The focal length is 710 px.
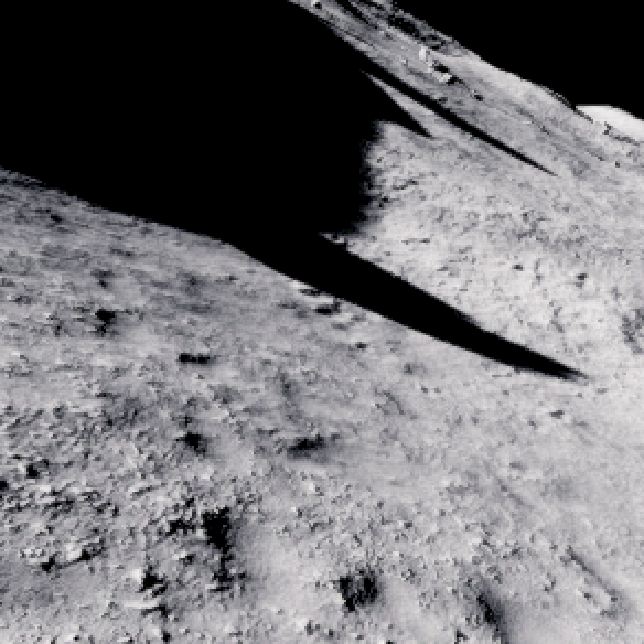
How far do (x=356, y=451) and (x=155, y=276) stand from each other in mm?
5263

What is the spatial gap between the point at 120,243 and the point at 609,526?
29.2 feet

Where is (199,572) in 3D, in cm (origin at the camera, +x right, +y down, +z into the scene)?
(-69, 150, 432)

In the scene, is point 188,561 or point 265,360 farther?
point 265,360

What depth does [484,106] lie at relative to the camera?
78.6 metres

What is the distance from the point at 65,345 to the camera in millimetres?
7066

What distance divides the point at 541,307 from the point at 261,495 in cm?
1938

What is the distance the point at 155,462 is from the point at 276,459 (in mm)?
1348

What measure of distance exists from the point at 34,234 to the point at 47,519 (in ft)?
23.1

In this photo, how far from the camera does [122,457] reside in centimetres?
536

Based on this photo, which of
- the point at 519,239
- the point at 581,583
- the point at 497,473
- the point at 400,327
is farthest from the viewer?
the point at 519,239

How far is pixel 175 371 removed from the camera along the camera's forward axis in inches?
304

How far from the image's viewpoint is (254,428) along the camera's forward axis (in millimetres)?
7098

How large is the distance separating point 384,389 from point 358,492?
14.6ft

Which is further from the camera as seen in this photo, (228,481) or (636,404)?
(636,404)

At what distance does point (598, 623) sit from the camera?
18.6ft

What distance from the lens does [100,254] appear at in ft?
37.0

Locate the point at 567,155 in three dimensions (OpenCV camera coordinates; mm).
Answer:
(26518, -17829, 73325)

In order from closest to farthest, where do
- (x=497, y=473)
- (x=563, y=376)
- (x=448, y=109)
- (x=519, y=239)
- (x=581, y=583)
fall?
(x=581, y=583)
(x=497, y=473)
(x=563, y=376)
(x=519, y=239)
(x=448, y=109)

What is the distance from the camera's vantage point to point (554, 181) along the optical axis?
5771 cm

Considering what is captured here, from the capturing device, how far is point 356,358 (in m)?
12.2

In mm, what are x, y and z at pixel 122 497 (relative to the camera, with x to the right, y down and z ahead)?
(-1234, 1147, 4827)

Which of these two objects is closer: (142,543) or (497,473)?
(142,543)
